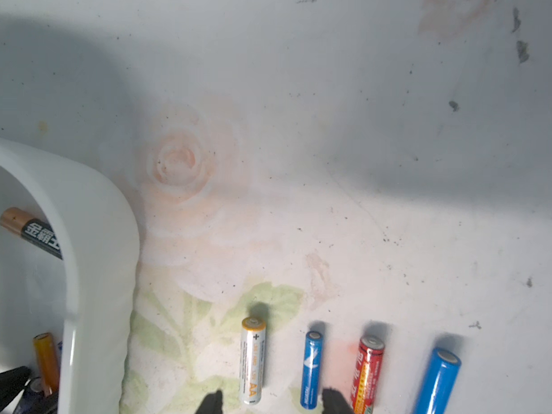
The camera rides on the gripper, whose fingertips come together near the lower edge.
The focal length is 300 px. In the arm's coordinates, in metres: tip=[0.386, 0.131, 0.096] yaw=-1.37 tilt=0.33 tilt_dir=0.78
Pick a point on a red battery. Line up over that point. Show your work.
Red battery: at (370, 357)
Spot straight below the gripper: (292, 293)
Gap right in the picture ≈ 0.045 m
Gap up in the picture ≈ -0.026 m
Picture right, in the arm's axes = (cos(yaw), sin(yaw)) = (cos(-1.37), sin(-1.37)) = (0.199, -0.980)
Picture up, in the arm's axes = (-sin(yaw), cos(yaw)) = (0.980, 0.199)
Move = gap right · picture right + gap up · picture up = 0.045 · (0.199, -0.980) + (-0.026) · (0.980, 0.199) = (-0.017, -0.049) m
Target = tip + move = (0.386, 0.131) + (-0.017, -0.049) = (0.369, 0.082) m
Length of the move = √((-0.017)² + (-0.049)²) = 0.052 m
Lined up before moving (within 0.02 m)? 0.052 ≥ 0.02, so no
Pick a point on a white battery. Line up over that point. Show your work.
White battery: at (253, 342)
Spot straight below the gripper: (292, 293)
Gap right in the picture ≈ -0.020 m
Gap up in the picture ≈ -0.024 m
Picture right, in the arm's axes = (cos(yaw), sin(yaw)) = (cos(-1.37), sin(-1.37)) = (0.199, -0.980)
Picture up, in the arm's axes = (-sin(yaw), cos(yaw)) = (0.980, 0.199)
Move = gap right · picture right + gap up · picture up = -0.020 · (0.199, -0.980) + (-0.024) · (0.980, 0.199) = (-0.028, 0.015) m
Target = tip + move = (0.386, 0.131) + (-0.028, 0.015) = (0.358, 0.146) m
Length of the move = √((-0.028)² + 0.015²) = 0.032 m
Lined up before moving (within 0.02 m)? 0.032 ≥ 0.02, so no
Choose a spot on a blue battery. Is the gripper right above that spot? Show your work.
Blue battery: at (445, 364)
Spot straight below the gripper: (292, 293)
Gap right in the picture ≈ 0.082 m
Gap up in the picture ≈ -0.027 m
Picture right, in the arm's axes = (cos(yaw), sin(yaw)) = (cos(-1.37), sin(-1.37)) = (0.199, -0.980)
Picture up, in the arm's axes = (-sin(yaw), cos(yaw)) = (0.980, 0.199)
Move = gap right · picture right + gap up · picture up = 0.082 · (0.199, -0.980) + (-0.027) · (0.980, 0.199) = (-0.010, -0.086) m
Target = tip + move = (0.386, 0.131) + (-0.010, -0.086) = (0.376, 0.045) m
Length of the move = √((-0.010)² + (-0.086)²) = 0.087 m
Lined up (within 0.02 m)? 0.087 ≥ 0.02, so no
